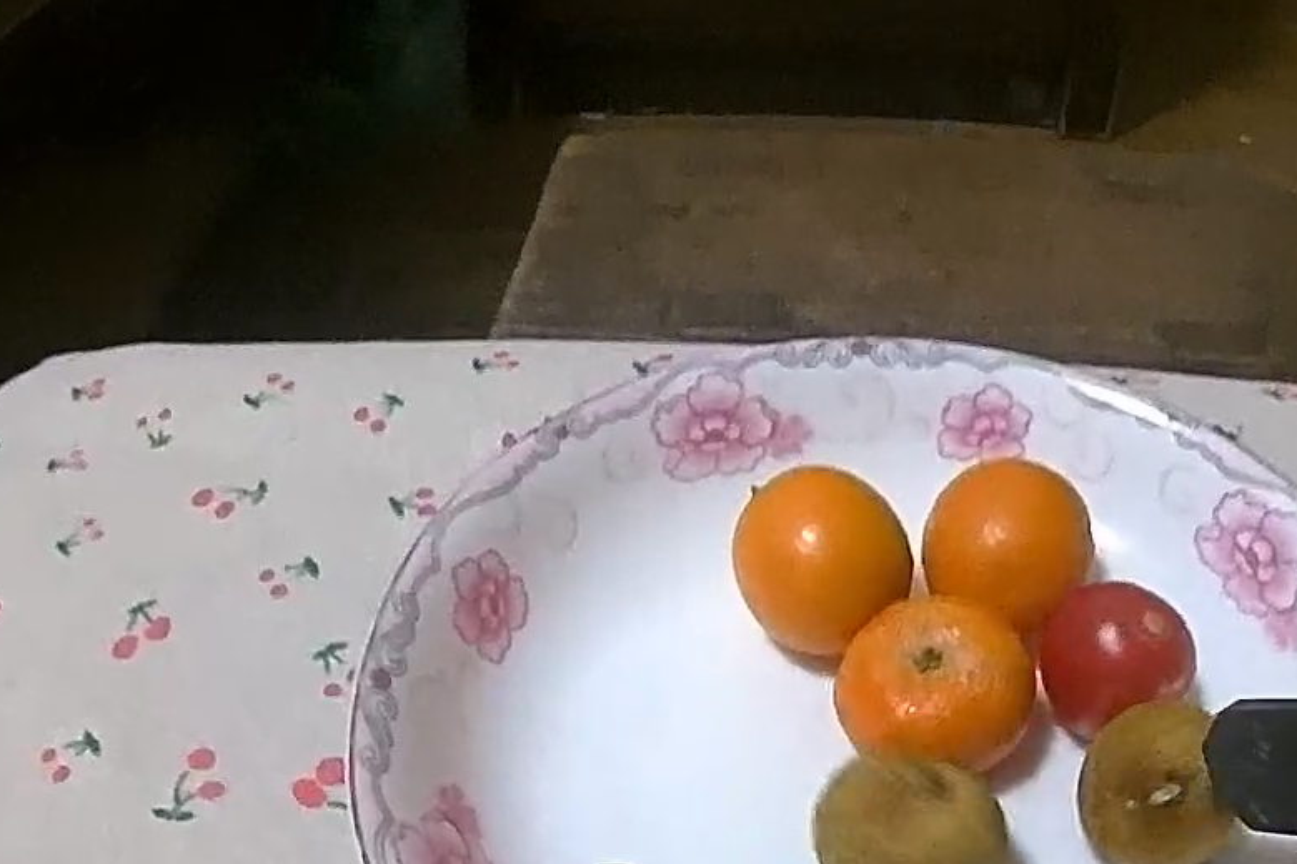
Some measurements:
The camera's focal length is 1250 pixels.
**Depth relative to the camera, the red tomato @ (x=1116, y=655) vs the dark wooden board @ (x=938, y=227): closer or farther?**
closer

**Assuming the dark wooden board @ (x=938, y=227) stays put, should the red tomato @ (x=1116, y=655) be carried down or up in the picture to reach it?**
up

**Compared with 0.01 metres, is the red tomato @ (x=1116, y=655) narrower? Write 1 for yes and 0 for no.**
0

**Determine whether the red tomato @ (x=1116, y=655) must move left or right to become horizontally centred in the image.**
left

